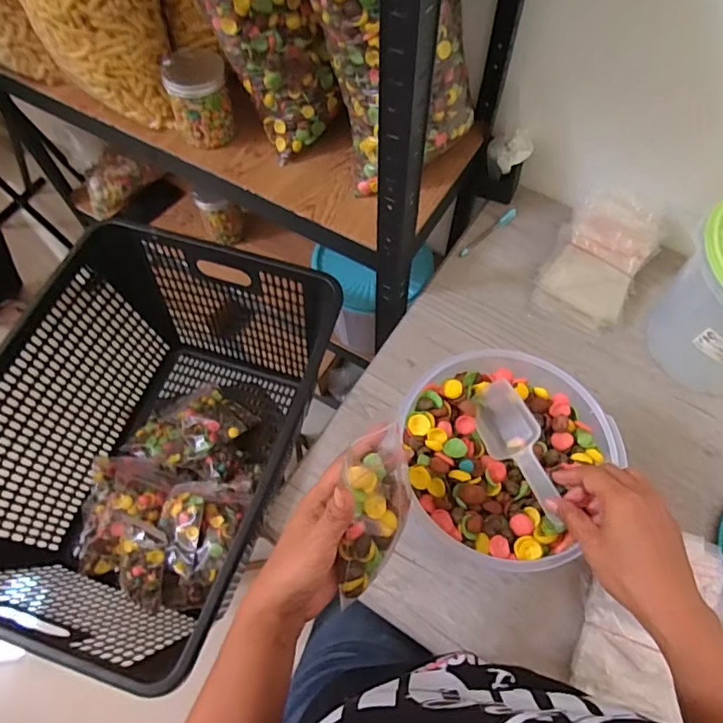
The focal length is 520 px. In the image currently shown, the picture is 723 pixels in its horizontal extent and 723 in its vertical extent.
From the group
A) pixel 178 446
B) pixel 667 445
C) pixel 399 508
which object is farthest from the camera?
pixel 178 446

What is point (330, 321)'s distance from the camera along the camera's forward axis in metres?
0.754

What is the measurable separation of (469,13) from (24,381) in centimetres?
81.4

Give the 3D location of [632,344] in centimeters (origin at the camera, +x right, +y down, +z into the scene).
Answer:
(39.1, -2.5, 74.6)

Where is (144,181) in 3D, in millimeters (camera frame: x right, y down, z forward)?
(-507, -421, 1208)

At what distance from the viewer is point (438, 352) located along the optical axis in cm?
74.0

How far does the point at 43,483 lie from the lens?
0.833 metres

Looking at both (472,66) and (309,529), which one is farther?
(472,66)

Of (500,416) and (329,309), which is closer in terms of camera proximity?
(500,416)

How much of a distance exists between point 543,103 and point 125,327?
0.770 m

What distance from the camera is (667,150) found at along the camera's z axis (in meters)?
0.713

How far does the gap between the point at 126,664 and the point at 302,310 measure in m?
0.522

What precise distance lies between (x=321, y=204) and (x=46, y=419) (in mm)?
550

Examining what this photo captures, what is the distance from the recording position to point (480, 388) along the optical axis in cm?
55.5

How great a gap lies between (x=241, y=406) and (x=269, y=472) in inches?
15.08

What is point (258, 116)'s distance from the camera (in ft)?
2.584

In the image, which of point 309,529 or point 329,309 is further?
point 329,309

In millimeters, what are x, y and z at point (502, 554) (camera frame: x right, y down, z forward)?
(124, 170, 456)

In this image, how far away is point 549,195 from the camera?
847 millimetres

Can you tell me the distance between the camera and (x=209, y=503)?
2.688 feet

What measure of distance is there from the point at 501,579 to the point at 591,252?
1.554 ft

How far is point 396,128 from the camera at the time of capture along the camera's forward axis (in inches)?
20.44

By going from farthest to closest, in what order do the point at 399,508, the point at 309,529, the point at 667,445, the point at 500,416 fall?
the point at 667,445 → the point at 500,416 → the point at 399,508 → the point at 309,529
